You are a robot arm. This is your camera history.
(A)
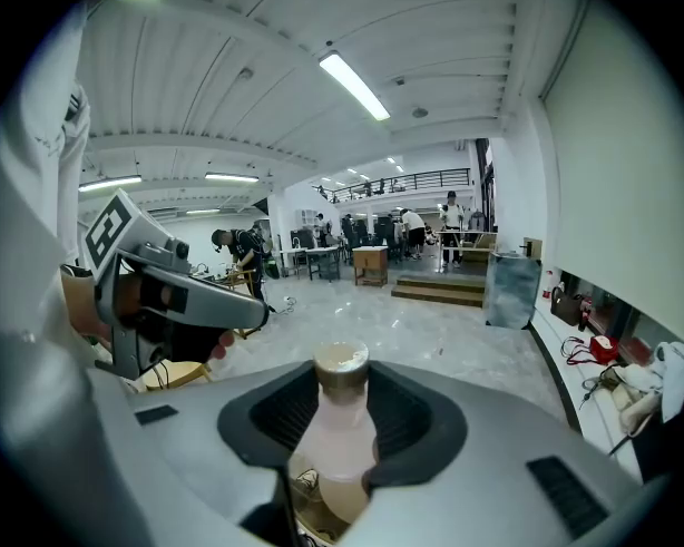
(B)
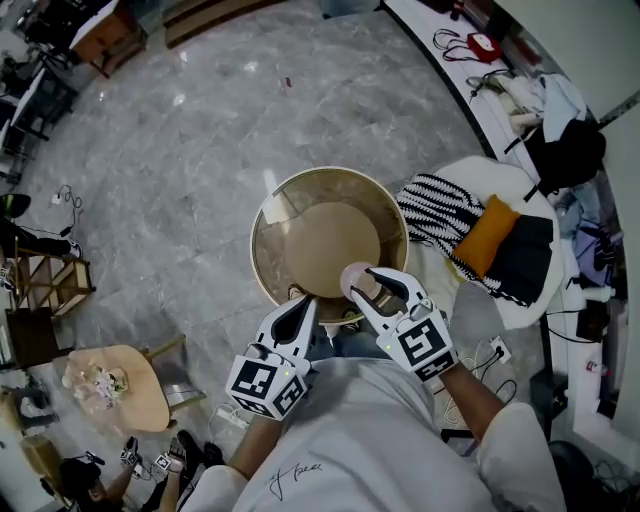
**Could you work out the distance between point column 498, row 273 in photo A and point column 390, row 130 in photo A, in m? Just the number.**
2.80

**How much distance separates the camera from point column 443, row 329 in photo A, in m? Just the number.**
1.63

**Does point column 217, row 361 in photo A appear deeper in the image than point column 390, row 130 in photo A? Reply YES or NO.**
NO

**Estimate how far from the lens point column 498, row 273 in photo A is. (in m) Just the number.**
1.37

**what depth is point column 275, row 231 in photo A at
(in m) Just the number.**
5.06

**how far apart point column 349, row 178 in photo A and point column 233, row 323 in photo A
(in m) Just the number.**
5.94

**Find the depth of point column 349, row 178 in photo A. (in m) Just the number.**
5.14

